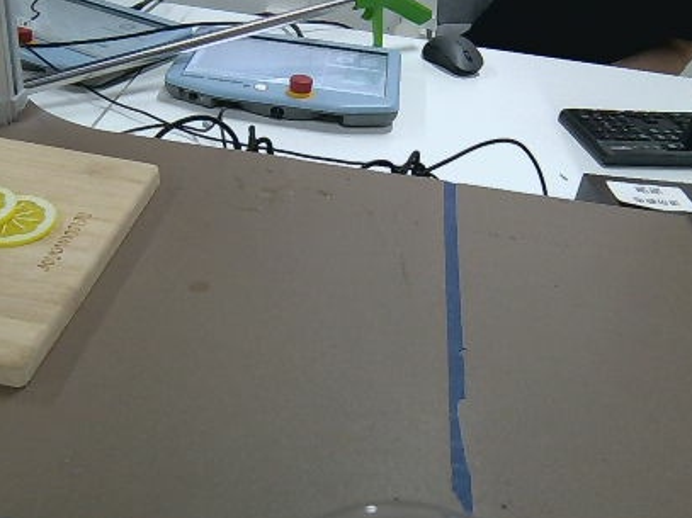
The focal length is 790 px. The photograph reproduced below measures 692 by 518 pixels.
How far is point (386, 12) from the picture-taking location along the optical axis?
1.249 metres

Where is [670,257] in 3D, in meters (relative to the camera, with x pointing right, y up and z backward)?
(0.256, 0.001, -0.627)

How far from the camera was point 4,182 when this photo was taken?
556 mm

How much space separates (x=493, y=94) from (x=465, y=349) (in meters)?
0.722

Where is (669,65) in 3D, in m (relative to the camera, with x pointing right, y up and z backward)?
(0.649, 0.390, -1.605)

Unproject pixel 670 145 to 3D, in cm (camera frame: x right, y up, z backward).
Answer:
(41.8, 14.7, -102.6)

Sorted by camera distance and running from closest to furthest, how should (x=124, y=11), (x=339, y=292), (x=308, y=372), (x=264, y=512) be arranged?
(x=264, y=512), (x=308, y=372), (x=339, y=292), (x=124, y=11)

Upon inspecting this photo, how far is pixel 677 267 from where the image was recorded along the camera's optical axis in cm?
61.4

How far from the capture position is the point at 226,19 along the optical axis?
1247 millimetres

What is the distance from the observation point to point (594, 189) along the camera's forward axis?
31.13 inches

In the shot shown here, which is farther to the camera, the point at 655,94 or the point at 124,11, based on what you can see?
the point at 655,94

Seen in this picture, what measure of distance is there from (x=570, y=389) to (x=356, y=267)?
16.7cm

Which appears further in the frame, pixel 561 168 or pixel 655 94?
pixel 655 94

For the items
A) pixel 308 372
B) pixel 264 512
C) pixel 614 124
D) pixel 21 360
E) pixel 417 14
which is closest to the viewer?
pixel 264 512

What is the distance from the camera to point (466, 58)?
1.200m

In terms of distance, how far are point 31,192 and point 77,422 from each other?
211mm

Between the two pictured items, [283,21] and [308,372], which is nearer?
[308,372]

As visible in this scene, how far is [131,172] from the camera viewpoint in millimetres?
592

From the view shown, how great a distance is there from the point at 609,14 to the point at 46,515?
1.505m

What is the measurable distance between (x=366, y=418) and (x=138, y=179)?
26.8 cm

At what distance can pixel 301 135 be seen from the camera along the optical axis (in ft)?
3.120

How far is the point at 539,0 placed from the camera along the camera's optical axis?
1.612 metres

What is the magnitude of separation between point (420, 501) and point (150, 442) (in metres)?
0.142
